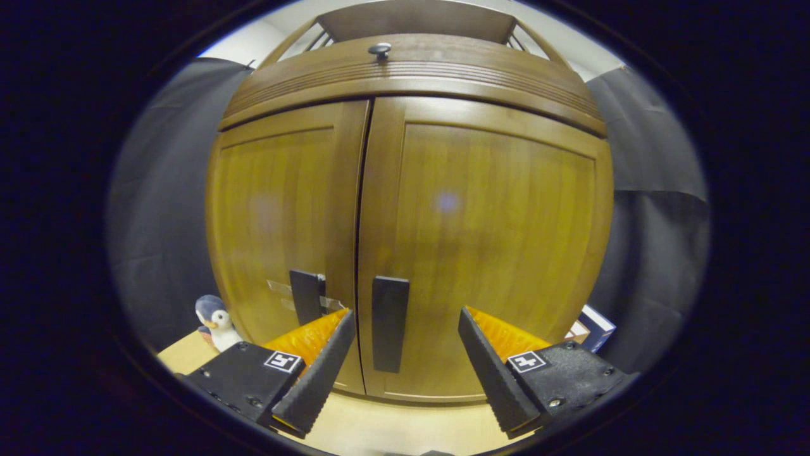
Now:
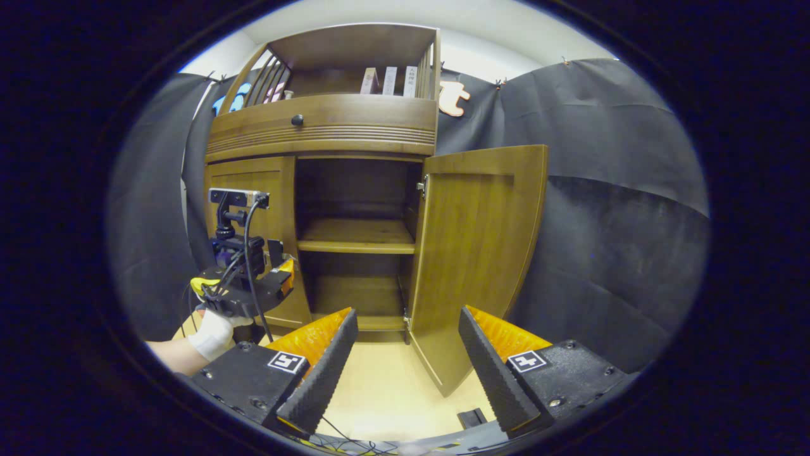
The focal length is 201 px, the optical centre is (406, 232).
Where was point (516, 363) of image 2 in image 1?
on the gripper
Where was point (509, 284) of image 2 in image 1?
moved
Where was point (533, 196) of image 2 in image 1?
moved
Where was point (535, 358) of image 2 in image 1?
on the gripper
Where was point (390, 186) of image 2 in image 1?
hidden
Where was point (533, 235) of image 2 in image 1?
moved
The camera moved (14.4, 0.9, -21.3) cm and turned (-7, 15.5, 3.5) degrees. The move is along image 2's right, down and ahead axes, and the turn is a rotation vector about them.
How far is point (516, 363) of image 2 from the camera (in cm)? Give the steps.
Match in image 1: it moves with the camera, so can't triangulate
Estimated depth ≈ 6.2 cm
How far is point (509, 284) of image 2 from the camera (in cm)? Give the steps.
Match in image 1: it moved, so can't triangulate
Estimated depth ≈ 17.9 cm
